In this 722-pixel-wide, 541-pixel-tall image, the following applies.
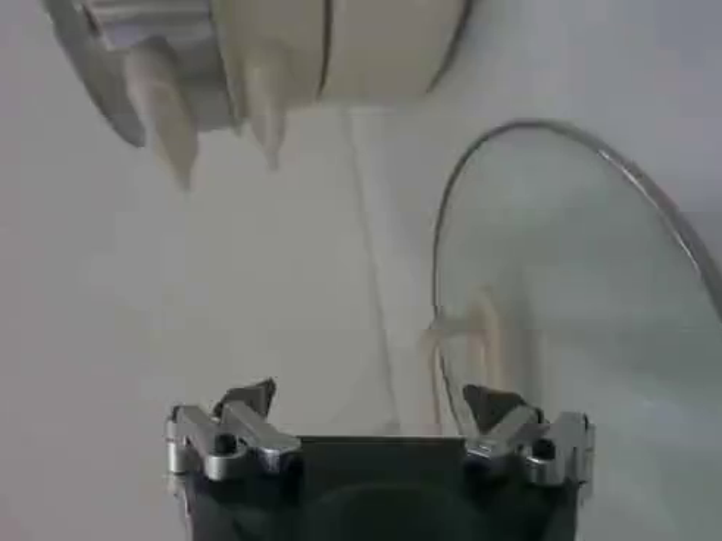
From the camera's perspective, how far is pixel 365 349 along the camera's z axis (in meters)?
0.672

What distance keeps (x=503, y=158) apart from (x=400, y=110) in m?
0.178

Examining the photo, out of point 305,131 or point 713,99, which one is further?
point 305,131

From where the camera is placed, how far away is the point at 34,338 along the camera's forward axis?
1.918 feet

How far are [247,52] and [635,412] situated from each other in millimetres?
266

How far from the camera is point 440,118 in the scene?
0.361 m

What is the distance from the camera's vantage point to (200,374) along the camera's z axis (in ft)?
2.061

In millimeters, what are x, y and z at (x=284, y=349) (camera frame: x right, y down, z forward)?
(-103, 106, 649)

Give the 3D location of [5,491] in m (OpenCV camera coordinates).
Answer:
(-0.446, 0.277, 0.590)

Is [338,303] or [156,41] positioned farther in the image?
[338,303]

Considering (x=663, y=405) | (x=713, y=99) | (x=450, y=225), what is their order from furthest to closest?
1. (x=450, y=225)
2. (x=663, y=405)
3. (x=713, y=99)

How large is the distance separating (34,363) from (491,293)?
0.563 m

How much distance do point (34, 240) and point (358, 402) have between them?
462 mm

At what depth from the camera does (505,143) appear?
28.5 centimetres

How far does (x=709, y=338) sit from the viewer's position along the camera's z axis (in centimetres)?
18.3

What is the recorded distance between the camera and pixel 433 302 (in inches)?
18.38

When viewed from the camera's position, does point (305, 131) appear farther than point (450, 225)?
Yes

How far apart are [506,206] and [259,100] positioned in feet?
0.521

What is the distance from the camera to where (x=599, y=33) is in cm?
20.1

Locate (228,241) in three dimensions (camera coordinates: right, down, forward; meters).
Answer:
(-0.171, -0.037, 0.624)

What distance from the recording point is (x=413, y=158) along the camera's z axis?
434 mm

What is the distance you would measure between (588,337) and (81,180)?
1.917 ft

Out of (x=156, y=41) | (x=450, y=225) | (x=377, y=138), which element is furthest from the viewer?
(x=377, y=138)
